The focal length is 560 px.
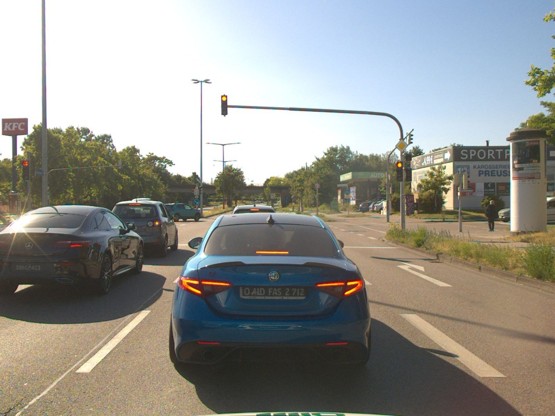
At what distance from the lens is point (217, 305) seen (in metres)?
4.58

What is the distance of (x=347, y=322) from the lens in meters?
4.53

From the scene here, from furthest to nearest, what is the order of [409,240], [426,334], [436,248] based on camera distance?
[409,240]
[436,248]
[426,334]

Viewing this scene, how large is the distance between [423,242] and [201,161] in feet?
144

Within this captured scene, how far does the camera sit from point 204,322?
4.46 m

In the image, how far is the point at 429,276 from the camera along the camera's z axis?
494 inches

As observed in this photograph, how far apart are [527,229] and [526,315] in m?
15.8

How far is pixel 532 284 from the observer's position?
1141 cm

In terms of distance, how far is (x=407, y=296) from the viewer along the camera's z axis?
9877 mm

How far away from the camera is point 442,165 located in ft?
175

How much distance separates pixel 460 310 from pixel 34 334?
5987 mm

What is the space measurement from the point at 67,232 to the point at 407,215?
50061 millimetres

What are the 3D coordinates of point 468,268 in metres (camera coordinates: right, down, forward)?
(4.86, 1.48, 14.29)

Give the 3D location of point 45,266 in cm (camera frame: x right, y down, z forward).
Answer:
(-352, 84, 845)

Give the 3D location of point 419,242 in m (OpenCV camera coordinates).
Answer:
(5.02, 1.14, 19.85)

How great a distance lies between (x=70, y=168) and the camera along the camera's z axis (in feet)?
235

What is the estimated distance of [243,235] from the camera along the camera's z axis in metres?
4.95

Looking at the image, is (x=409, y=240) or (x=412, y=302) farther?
(x=409, y=240)

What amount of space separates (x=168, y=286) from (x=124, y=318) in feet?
9.68

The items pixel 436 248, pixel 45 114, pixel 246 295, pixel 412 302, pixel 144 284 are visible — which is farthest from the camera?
pixel 45 114

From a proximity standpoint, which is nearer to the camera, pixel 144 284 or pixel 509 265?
pixel 144 284

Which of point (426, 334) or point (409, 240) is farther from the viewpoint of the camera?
point (409, 240)

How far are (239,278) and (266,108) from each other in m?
20.7
